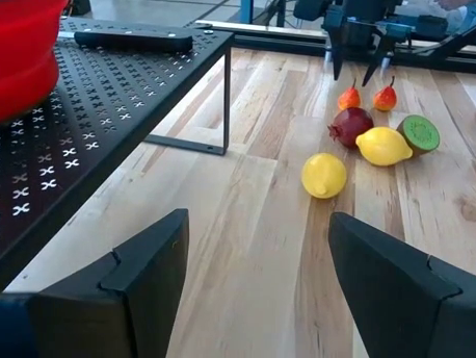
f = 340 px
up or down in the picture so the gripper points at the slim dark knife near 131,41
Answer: up
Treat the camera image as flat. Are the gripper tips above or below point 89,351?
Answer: above
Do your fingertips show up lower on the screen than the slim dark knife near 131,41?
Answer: yes
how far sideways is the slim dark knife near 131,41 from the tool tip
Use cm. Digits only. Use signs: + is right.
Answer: -9.6
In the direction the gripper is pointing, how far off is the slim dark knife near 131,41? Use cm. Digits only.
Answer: 20.9
